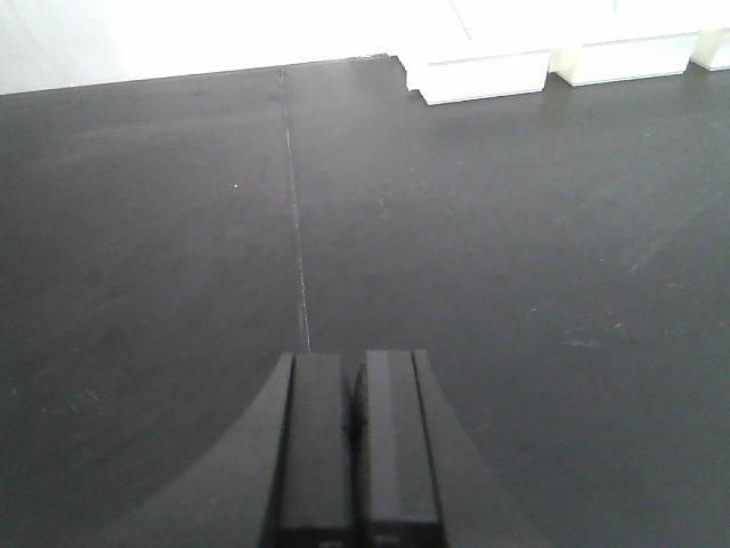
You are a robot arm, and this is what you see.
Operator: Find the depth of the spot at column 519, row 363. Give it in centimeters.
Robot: Approx. 30 cm
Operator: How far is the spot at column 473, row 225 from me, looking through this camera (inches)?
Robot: Approx. 16 in
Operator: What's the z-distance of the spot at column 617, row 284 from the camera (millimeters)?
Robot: Approx. 350 mm
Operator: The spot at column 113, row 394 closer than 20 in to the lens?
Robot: Yes
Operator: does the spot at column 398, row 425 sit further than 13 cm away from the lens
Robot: No
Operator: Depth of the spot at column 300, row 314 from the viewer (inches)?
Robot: Approx. 14 in
